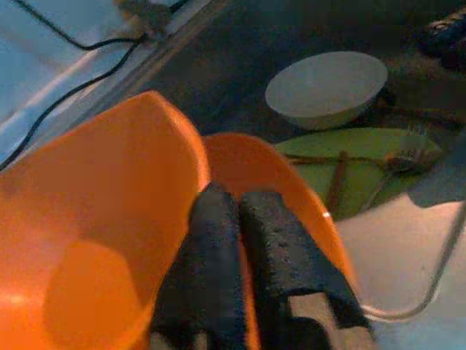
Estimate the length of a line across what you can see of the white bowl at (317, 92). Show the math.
Actual size ≈ 15.5 cm
Edges: (271, 107), (387, 72)
Apparent size = √((387 − 271)² + (107 − 72)²) = 121 px
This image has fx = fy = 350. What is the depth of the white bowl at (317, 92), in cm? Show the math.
Depth = focal length × actual size ÷ apparent size = 350 × 15.5 ÷ 121 = 44.8 cm
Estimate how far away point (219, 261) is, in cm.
6.6
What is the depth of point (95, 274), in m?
0.230
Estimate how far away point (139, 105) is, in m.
0.221
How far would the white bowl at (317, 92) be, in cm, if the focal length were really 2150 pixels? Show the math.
Depth = focal length × actual size ÷ apparent size = 2150 × 15.5 ÷ 121 = 275.4 cm
